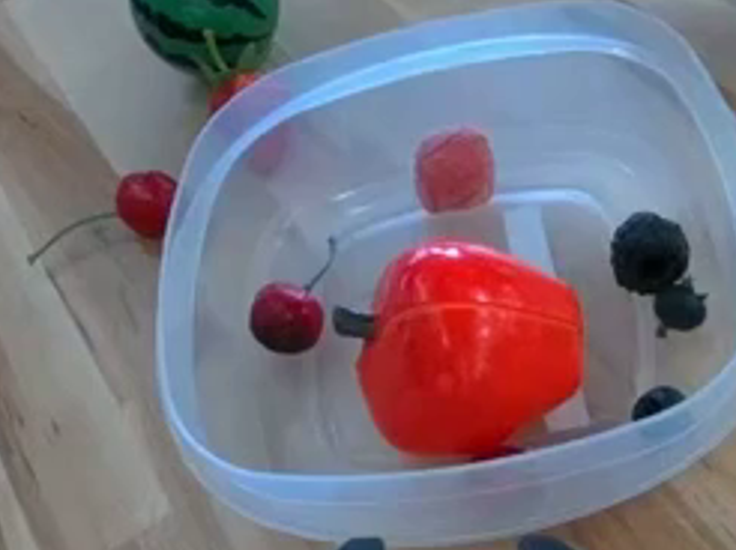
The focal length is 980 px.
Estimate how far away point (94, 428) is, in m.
0.33
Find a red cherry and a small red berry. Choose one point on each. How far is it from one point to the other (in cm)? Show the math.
Red cherry: pixel (285, 309), depth: about 31.8 cm
Small red berry: pixel (453, 153), depth: about 33.9 cm
Offset across the image: about 7.9 cm
Depth offset = 33.9 - 31.8 = 2.1 cm
Straight-line distance = sqrt(offset across the image^2 + depth offset^2) = sqrt(7.9^2 + 2.1^2) = 8.2 cm
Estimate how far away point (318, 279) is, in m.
0.34
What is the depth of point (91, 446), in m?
0.33
